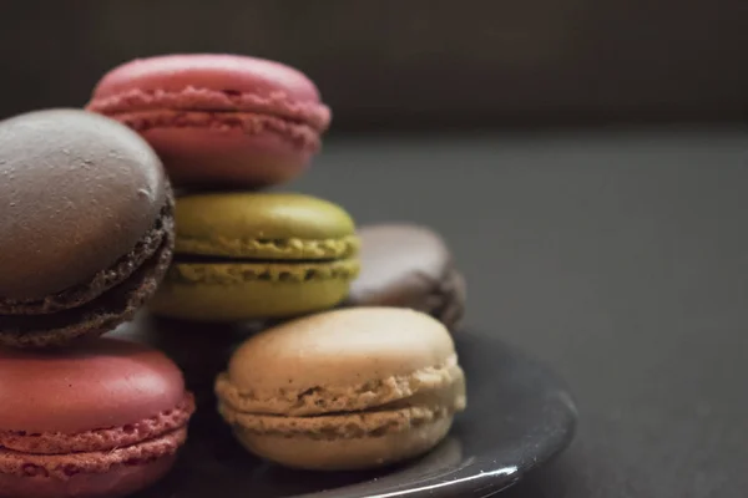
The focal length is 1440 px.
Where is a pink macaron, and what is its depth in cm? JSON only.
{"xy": [218, 116], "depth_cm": 28.0}
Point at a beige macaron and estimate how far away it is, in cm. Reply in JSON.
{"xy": [343, 390], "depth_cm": 26.4}
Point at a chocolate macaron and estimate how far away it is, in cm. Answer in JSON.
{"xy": [408, 273], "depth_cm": 31.9}
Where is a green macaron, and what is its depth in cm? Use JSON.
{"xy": [257, 258], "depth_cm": 27.9}
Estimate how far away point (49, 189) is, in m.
0.25
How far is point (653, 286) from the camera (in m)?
0.44
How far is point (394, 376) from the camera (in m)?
0.27
